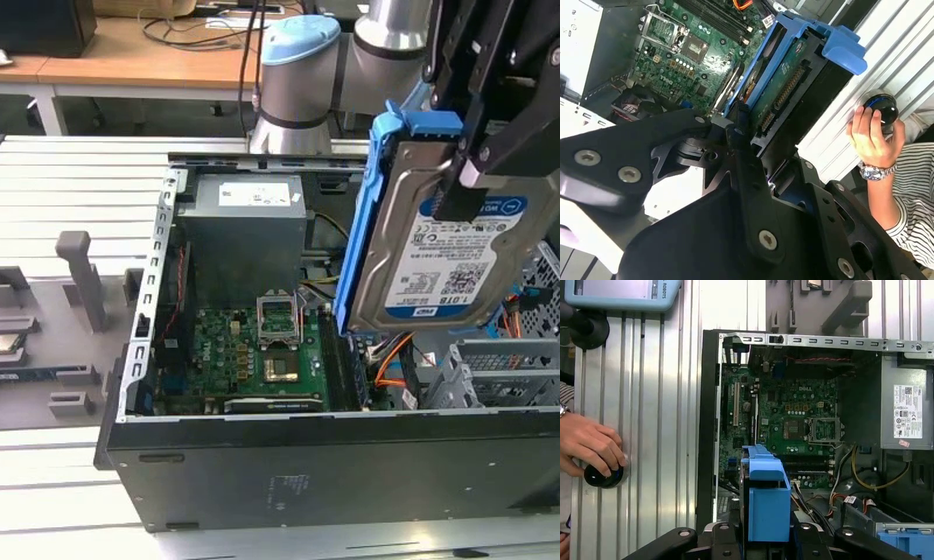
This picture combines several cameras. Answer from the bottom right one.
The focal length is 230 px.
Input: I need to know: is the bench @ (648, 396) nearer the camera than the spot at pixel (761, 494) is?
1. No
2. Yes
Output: 1. No
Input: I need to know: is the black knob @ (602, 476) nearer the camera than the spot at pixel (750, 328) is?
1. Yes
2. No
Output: 1. Yes
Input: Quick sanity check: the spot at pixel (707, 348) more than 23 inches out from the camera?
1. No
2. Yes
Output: 1. No
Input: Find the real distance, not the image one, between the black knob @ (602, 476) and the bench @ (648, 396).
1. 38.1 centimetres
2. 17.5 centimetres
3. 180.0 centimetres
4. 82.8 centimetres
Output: 2. 17.5 centimetres
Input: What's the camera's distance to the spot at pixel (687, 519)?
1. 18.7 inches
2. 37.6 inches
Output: 1. 18.7 inches
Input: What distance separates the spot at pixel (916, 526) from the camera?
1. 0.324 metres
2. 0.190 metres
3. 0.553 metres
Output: 1. 0.324 metres
